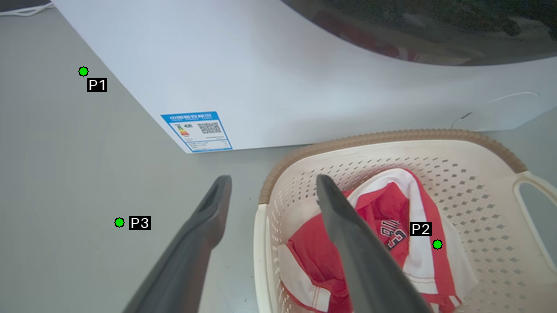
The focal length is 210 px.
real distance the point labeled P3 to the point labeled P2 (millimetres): 470
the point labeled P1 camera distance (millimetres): 490
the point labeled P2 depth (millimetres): 247
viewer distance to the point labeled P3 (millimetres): 354
